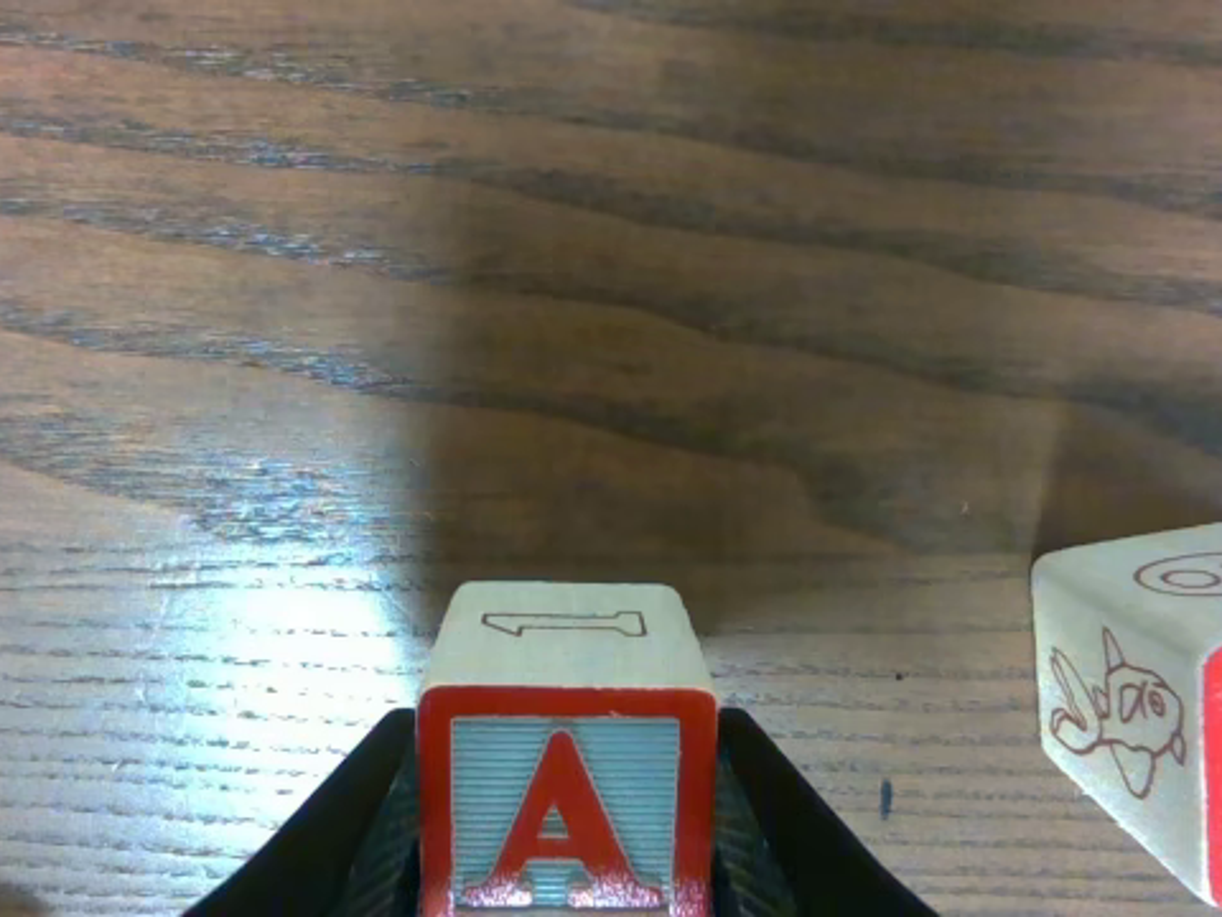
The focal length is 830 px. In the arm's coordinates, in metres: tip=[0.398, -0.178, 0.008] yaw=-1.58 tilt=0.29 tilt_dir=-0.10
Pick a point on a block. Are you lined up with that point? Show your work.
Block: pixel (566, 709)
Going straight down, the gripper lands at: (549, 751)
Error right in the picture: about 0.001 m
Error up in the picture: about 0.012 m
Picture right, in the arm's axes = (cos(yaw), sin(yaw)) = (cos(-1.58), sin(-1.58)) = (-0.009, -1.000)
Picture up, in the arm's axes = (-sin(yaw), cos(yaw)) = (1.000, -0.009)
Move = error right * picture right + error up * picture up = 0.001 * (-0.009, -1.000) + 0.012 * (1.000, -0.009) = (0.012, -0.001) m
Target = tip + move = (0.398, -0.178) + (0.012, -0.001) = (0.410, -0.179) m
Distance to move = sqrt(0.012^2 + (-0.001)^2) = 0.012 m
Lined up (within 0.02 m)? 0.012 < 0.02, so yes
